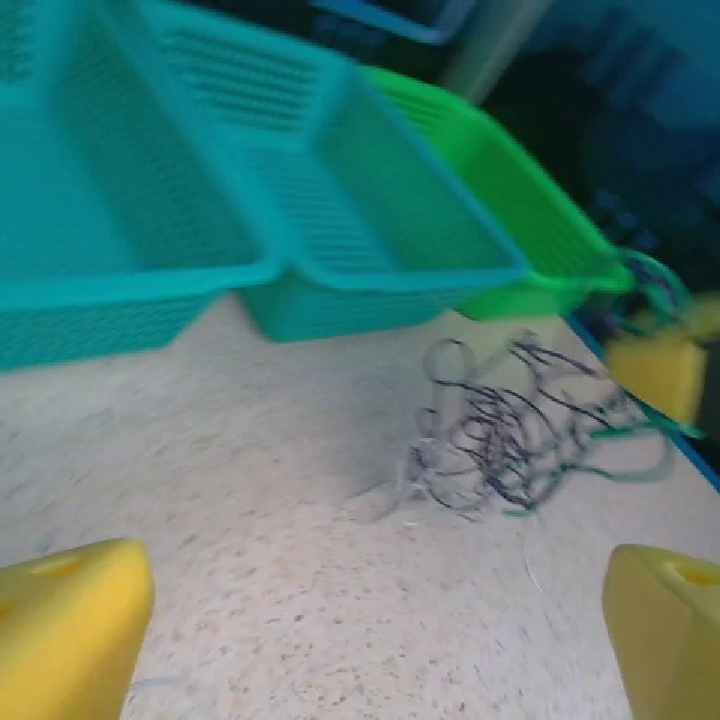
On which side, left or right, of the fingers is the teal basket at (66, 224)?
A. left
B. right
A
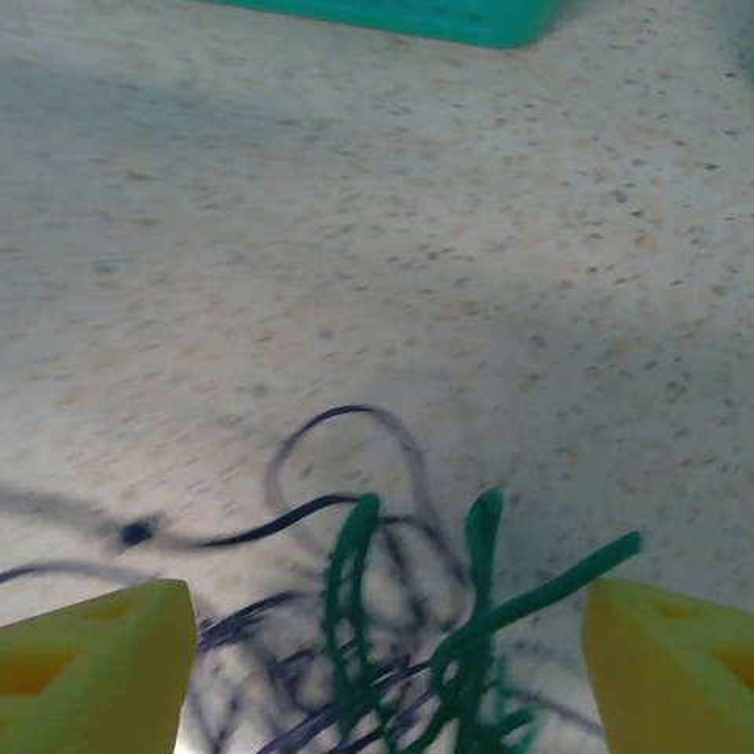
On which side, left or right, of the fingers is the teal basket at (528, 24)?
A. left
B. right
B
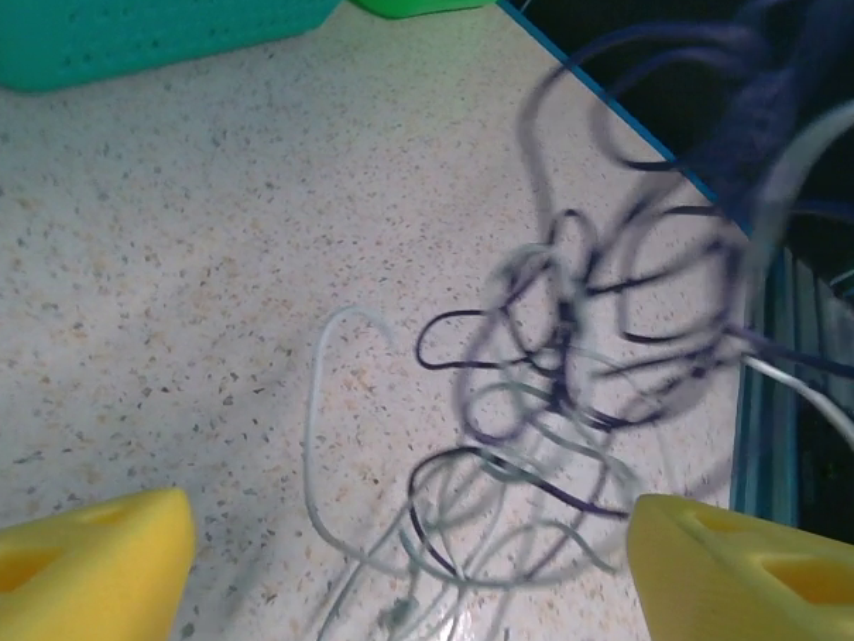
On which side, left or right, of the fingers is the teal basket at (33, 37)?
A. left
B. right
A
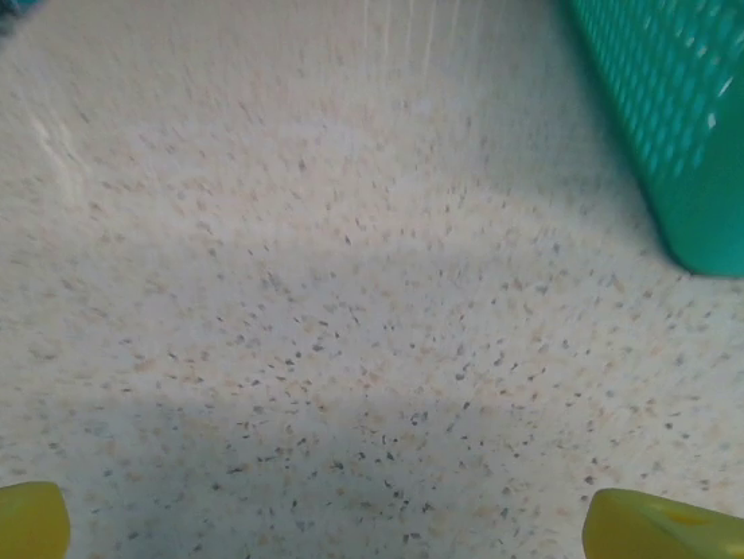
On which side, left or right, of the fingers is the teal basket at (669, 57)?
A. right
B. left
A
